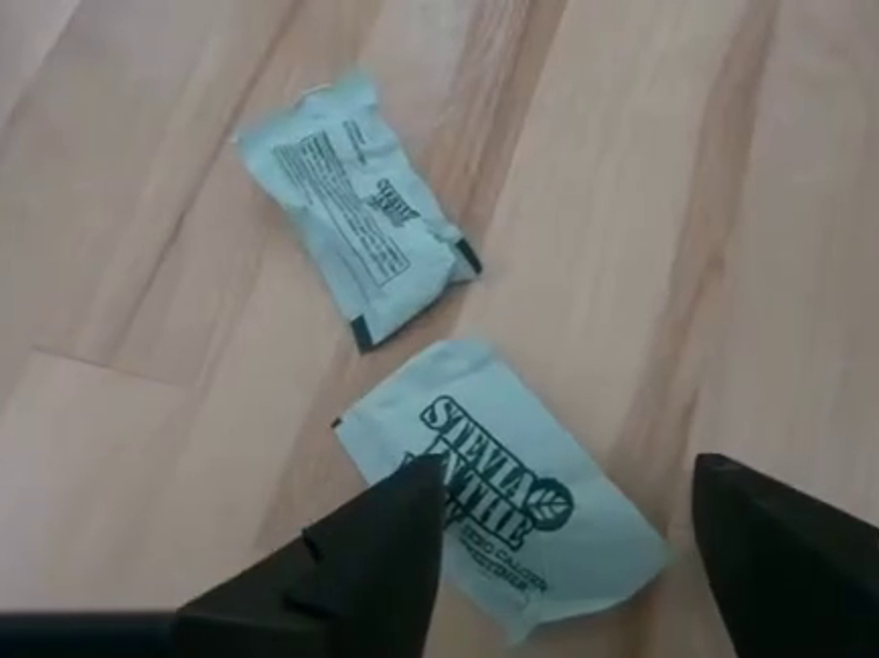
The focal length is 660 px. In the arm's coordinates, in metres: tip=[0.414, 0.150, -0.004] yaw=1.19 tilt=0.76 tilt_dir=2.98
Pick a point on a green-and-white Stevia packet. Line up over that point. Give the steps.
Green-and-white Stevia packet: pixel (501, 497)
Going straight down, the gripper lands at: (566, 480)
Gap right in the image ≈ -0.011 m
Gap up in the image ≈ -0.002 m
Image right, in the arm's axes = (cos(yaw), sin(yaw)) = (cos(1.19), sin(1.19)) = (0.372, 0.928)
Image up, in the arm's axes = (-sin(yaw), cos(yaw)) = (-0.928, 0.372)
Move = gap right × image right + gap up × image up = -0.011 × (0.372, 0.928) + (-0.002) × (-0.928, 0.372) = (-0.002, -0.011) m
Goal = tip + move = (0.414, 0.150) + (-0.002, -0.011) = (0.412, 0.139) m
Distance to move = √((-0.002)² + (-0.011)²) = 0.011 m
Lined up before the move (within 0.02 m)? 0.011 < 0.02, so yes
